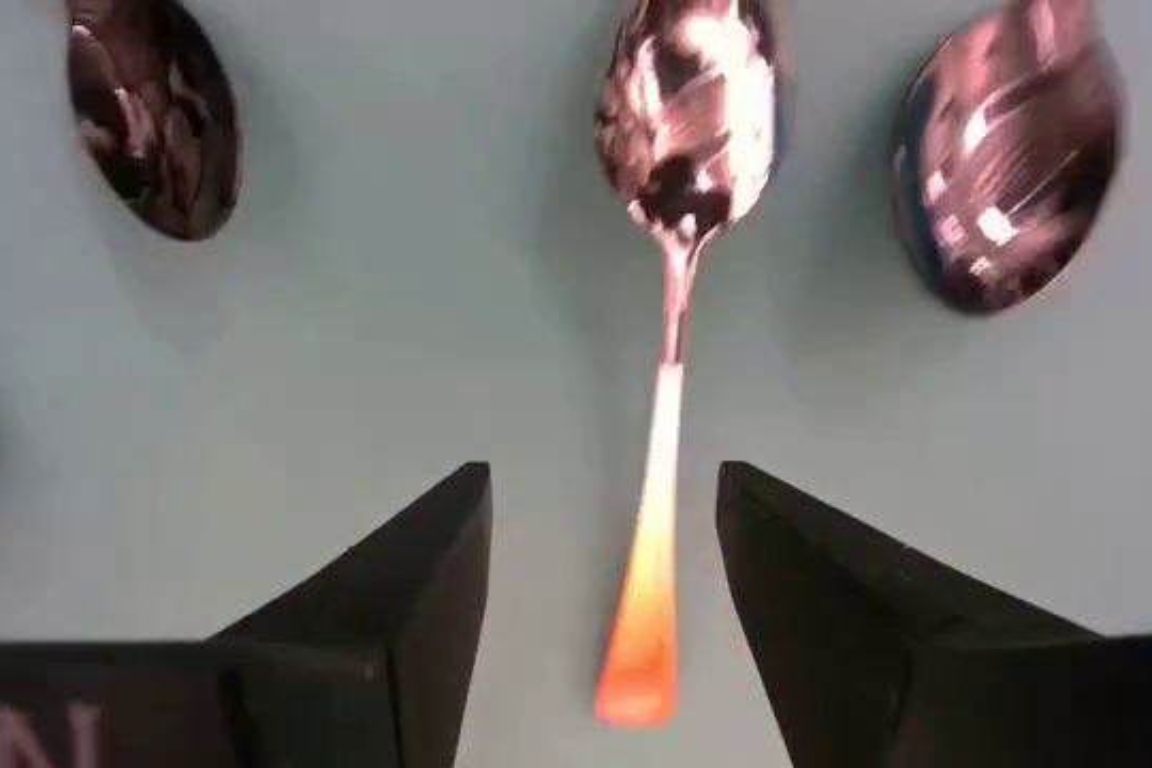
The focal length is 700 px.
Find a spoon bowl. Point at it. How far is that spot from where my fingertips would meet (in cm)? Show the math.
Where the fingertips would meet: at (623, 497), depth ≈ 10.9 cm
Spoon bowl: at (154, 103), depth ≈ 12.3 cm
Forward = object depth − fingertip depth = 12.3 − 10.9 = 1.4 cm
Right of the fingertips ≈ -8.2 cm
Down from the fingertips ≈ -6.8 cm
Total distance = √(forward² + right² + down²) = √(1.4² + (-8.2)² + (-6.8)²) = 10.7 cm
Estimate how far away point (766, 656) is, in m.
0.09
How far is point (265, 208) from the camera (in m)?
0.15
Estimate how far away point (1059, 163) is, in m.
0.11
